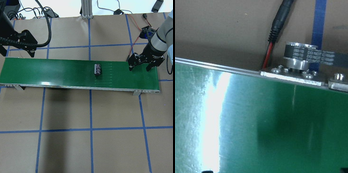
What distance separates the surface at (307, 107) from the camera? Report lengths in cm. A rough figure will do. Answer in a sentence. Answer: The surface at (307, 107) has a depth from the camera of 16 cm.
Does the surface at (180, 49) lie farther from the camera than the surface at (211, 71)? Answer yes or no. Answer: Yes.
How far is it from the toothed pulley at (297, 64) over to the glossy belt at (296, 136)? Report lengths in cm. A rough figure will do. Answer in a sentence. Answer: The distance separating the toothed pulley at (297, 64) and the glossy belt at (296, 136) is roughly 6 cm.
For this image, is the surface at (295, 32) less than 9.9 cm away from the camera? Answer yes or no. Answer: No.
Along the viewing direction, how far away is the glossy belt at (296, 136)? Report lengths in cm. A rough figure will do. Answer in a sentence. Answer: The z-distance from the camera to the glossy belt at (296, 136) is 16 cm.
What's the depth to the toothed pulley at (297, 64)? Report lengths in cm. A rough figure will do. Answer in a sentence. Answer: The camera sees the toothed pulley at (297, 64) at a depth of 18 cm.
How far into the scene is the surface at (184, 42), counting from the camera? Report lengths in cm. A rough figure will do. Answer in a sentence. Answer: The surface at (184, 42) lies at roughly 25 cm from the camera.
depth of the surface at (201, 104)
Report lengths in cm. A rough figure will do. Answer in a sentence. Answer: The camera is separated from the surface at (201, 104) by 18 cm.
